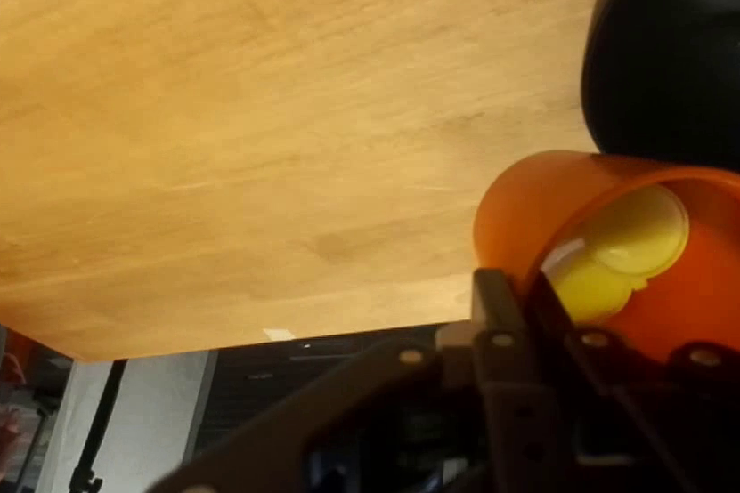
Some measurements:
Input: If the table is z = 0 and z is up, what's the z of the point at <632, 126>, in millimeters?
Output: 44 millimetres
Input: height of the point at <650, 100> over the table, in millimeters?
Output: 31 millimetres
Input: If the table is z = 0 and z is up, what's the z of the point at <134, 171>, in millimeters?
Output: 0 millimetres
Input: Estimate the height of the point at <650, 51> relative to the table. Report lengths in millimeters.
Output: 16 millimetres
